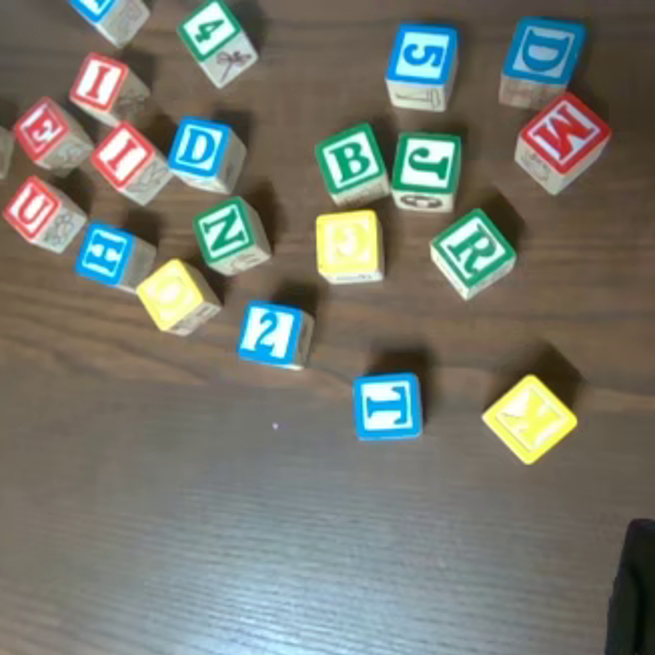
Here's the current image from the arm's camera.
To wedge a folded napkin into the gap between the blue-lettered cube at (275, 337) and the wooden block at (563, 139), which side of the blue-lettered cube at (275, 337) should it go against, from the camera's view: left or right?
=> right
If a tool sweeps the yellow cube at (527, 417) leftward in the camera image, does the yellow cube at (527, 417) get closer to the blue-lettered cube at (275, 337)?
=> yes
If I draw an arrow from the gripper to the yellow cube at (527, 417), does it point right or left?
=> right
